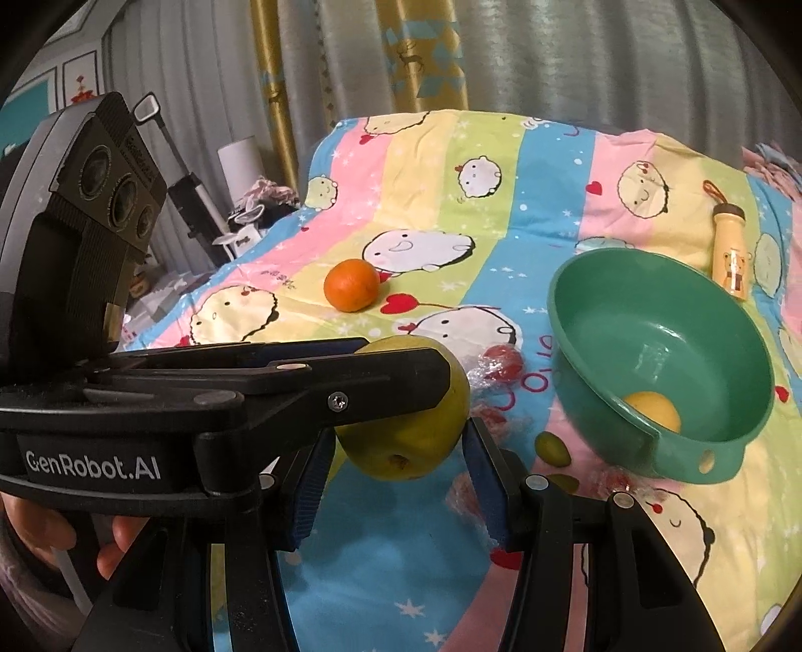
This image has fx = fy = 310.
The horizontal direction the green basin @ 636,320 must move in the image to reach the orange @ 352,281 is left.
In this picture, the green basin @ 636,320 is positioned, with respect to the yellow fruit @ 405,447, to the right.
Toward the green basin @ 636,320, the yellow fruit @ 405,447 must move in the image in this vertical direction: up.
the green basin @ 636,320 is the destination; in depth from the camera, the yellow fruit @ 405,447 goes farther
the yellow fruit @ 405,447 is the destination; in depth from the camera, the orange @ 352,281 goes closer
